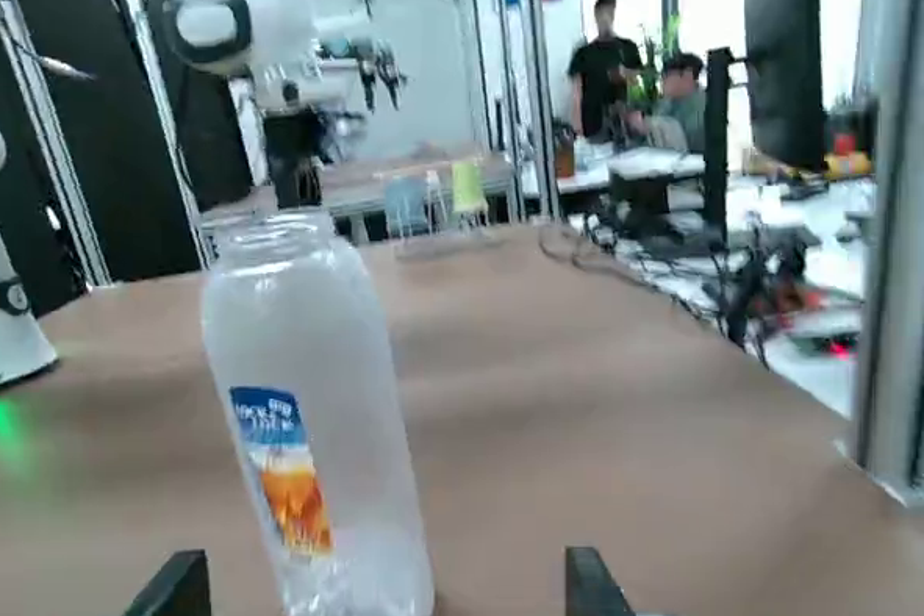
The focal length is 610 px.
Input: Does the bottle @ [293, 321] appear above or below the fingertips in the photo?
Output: In the photo, the bottle @ [293, 321] is above the fingertips.
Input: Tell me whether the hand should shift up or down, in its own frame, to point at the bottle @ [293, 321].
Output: You'd move up.
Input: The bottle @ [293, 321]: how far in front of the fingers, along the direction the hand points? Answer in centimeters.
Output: Something like 11.7 cm.
